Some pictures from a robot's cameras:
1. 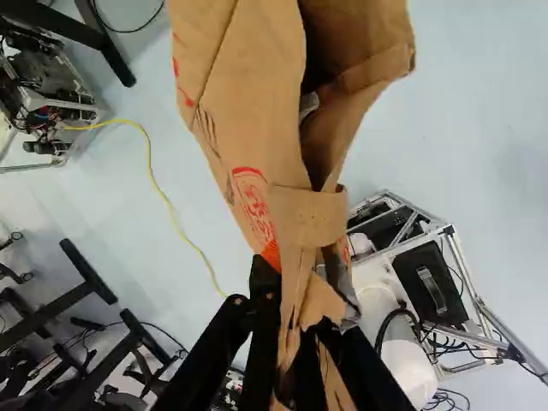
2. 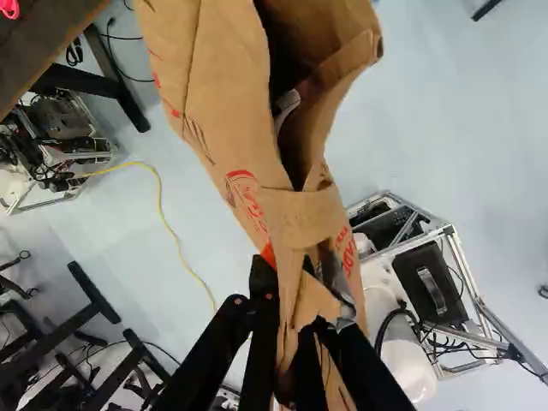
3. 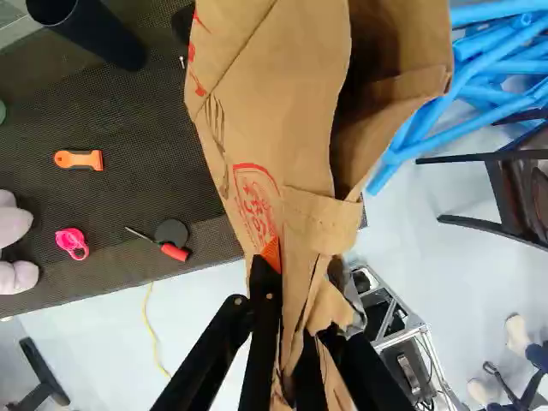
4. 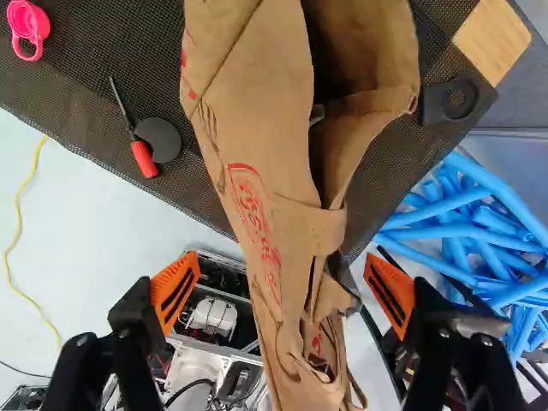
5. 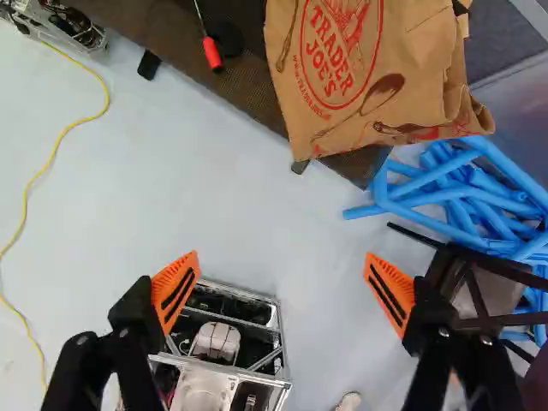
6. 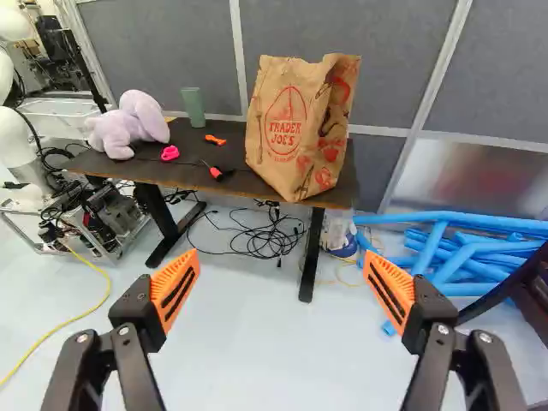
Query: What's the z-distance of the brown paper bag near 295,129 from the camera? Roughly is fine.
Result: 557 millimetres.
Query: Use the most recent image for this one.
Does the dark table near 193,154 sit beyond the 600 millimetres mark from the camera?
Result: Yes.
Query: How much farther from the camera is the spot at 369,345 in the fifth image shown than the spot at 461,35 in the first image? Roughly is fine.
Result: 546 millimetres.
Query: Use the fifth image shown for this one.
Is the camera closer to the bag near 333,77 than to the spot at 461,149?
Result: Yes.
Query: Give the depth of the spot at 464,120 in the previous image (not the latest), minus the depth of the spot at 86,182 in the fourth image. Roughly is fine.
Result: -837 millimetres.
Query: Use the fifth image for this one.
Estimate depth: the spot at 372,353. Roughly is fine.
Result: 1389 millimetres.
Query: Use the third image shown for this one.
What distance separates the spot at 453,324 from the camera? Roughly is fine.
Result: 1275 millimetres.
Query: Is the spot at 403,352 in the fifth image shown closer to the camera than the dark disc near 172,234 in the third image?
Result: No.
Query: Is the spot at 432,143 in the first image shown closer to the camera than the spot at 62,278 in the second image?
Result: Yes.
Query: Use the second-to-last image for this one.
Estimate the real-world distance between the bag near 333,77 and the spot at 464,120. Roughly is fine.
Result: 218 millimetres.
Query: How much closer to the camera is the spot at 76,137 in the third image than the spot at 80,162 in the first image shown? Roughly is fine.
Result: 800 millimetres.
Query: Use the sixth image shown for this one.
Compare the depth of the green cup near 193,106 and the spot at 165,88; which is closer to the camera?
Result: The green cup near 193,106.
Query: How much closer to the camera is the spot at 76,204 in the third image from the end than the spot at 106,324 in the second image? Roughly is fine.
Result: 609 millimetres.
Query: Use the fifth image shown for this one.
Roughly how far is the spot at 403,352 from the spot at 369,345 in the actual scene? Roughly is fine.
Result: 272 millimetres.
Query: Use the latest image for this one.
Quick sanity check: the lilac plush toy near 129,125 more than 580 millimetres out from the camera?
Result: Yes.
